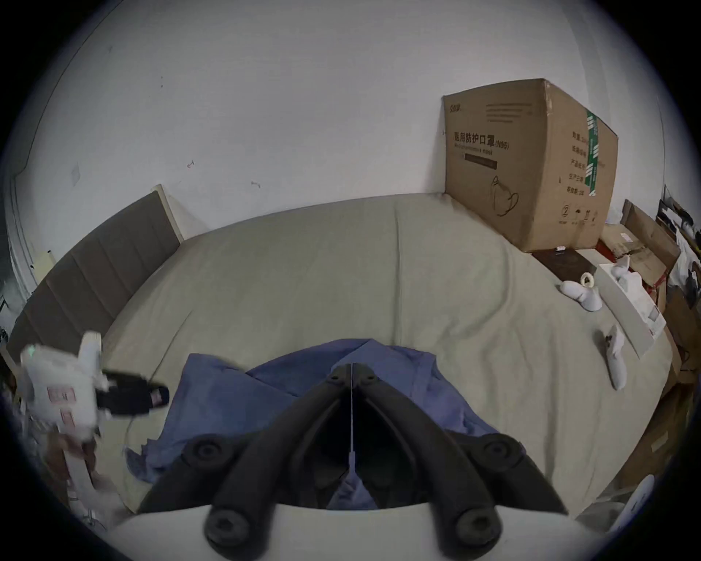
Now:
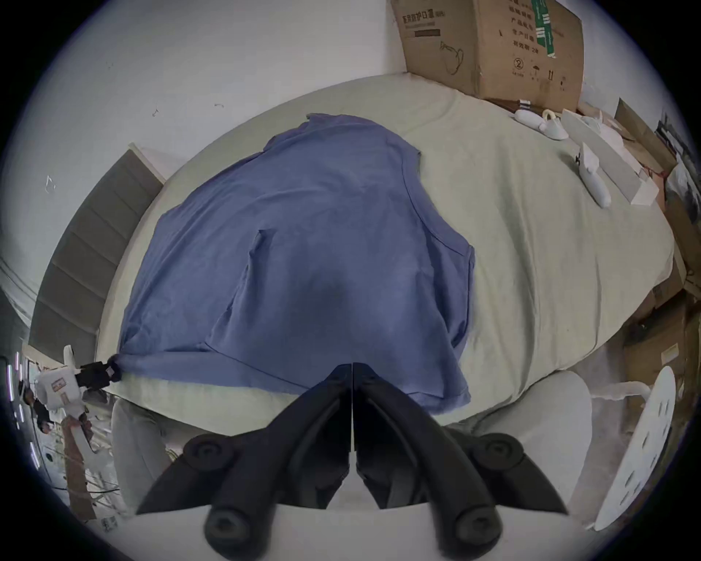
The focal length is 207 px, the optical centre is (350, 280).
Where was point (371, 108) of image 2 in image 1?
[430, 262]
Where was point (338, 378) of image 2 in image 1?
on the gripper
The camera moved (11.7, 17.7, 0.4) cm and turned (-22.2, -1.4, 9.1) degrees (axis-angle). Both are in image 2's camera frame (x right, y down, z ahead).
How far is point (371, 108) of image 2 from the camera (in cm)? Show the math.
Match in image 1: (430, 262)
Lens distortion: too large to triangulate
Depth ≈ 38.0 cm
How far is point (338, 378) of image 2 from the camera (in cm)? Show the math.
Match in image 1: it moves with the camera, so can't triangulate
Depth ≈ 8.9 cm
